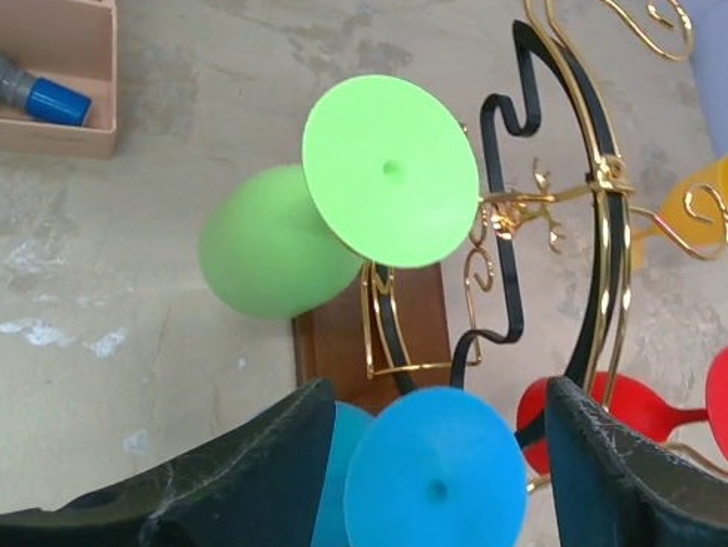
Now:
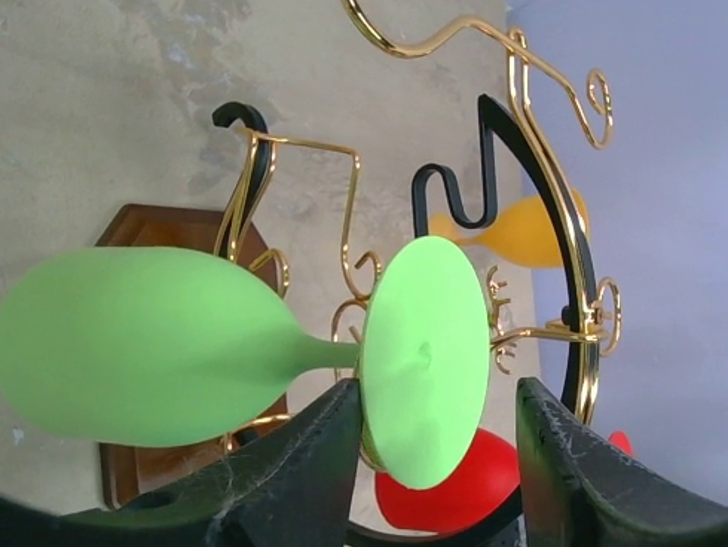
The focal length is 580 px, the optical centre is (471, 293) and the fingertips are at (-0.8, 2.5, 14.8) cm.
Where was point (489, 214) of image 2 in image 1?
[532, 120]
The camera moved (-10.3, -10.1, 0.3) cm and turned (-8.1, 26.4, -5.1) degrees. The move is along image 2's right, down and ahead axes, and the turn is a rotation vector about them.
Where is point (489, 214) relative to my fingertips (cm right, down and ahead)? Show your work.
Match in image 1: (532, 120)
Lens distortion: small
With the camera's turn undone = (532, 120) rotated by (8.1, -26.4, 5.1) degrees = (273, 6)
Disparity in x = 273 - 489 = -216 px
Pixels from centre = 273 - 471 = -198 px
Depth = (focal length * move right - pixels from centre * move ahead) / disparity = (580 * (-10.3) - (-198) * 0.3) / (-216) = (-5974 - (-59.4)) / (-216) = -5914.6 / (-216) = 27.4 cm
Right of the camera = (x - centre x) * depth / focal length = (489 - 471) * 27.4 / 580 = 0.9 cm
Down from the camera = (y - centre y) * depth / focal length = (214 - 293) * 27.4 / 580 = -3.7 cm
Offset = (right, down, depth) - fingertips = (0.9, -3.7, 27.4) - (-0.8, 2.5, 14.8) = (1.7, -6.2, 12.6) cm
If I closed now, would that point be between the fingertips? no
